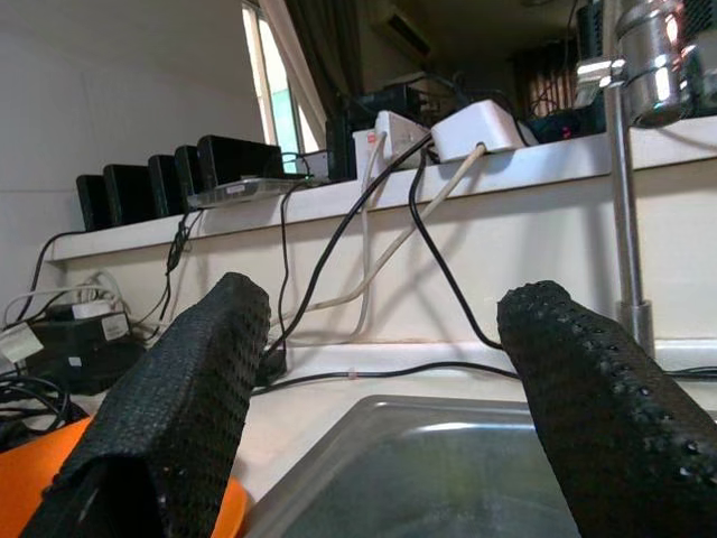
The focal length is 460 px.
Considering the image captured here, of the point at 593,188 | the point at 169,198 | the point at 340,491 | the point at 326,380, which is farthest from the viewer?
the point at 169,198

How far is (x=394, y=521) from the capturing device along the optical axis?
401mm

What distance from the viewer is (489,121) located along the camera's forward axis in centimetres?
42.0

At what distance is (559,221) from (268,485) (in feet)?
1.213

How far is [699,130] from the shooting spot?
367 millimetres

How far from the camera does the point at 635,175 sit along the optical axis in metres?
0.412

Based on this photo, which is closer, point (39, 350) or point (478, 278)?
point (478, 278)

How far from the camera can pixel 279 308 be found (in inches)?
24.23

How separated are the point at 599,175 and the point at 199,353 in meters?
0.444

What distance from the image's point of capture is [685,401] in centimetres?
6.1

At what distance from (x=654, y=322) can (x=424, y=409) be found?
0.239 m

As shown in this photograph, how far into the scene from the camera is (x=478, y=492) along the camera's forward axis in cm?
40.8

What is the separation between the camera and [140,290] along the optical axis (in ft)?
2.546

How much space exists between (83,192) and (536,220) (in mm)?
779

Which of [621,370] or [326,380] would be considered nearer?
[621,370]

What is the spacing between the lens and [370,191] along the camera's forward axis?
48.2 cm

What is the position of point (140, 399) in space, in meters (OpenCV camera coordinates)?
(-0.030, 0.019, 0.061)

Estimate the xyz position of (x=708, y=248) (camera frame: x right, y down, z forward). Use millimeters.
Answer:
(314, -12, 398)

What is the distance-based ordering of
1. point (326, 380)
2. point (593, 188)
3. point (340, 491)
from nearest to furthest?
point (340, 491), point (593, 188), point (326, 380)

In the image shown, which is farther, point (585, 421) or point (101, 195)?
point (101, 195)

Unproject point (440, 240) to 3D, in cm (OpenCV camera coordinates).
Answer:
(9.3, -2.5, 51.1)

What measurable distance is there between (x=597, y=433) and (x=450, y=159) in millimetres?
401
